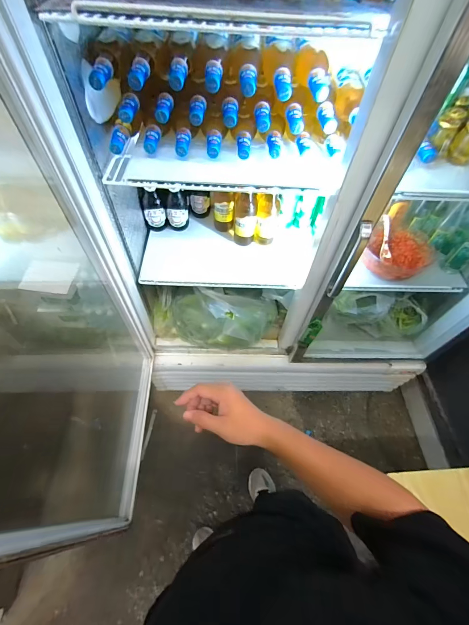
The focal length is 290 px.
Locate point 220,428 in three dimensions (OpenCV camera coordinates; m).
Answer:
(-0.020, 0.163, 0.406)

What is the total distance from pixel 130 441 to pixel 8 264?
1.024 m

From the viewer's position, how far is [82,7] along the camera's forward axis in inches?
16.20

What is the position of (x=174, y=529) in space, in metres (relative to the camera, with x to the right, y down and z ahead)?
(-0.242, 0.885, 1.178)

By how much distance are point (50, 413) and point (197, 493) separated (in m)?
0.762

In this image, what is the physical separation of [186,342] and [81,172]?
0.740m

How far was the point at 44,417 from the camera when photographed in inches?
51.81

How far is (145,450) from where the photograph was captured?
4.278 ft

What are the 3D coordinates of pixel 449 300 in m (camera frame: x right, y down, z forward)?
(0.751, -0.042, 1.011)

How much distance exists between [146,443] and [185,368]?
0.433 metres

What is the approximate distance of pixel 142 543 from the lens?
1144 millimetres

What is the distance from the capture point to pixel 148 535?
1.160 metres

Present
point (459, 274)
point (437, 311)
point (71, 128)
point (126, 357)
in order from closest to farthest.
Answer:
1. point (71, 128)
2. point (459, 274)
3. point (437, 311)
4. point (126, 357)

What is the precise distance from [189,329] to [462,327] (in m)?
0.958

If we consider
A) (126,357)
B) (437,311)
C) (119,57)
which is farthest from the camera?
(126,357)

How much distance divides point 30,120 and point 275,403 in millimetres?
1387

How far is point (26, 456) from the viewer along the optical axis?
122.9 cm

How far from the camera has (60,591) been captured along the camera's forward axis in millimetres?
1054

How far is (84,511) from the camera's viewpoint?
1.280 m

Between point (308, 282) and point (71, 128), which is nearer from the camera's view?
point (71, 128)

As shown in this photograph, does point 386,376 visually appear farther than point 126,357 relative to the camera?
No

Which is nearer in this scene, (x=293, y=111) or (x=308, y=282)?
(x=293, y=111)

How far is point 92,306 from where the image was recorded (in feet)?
4.880
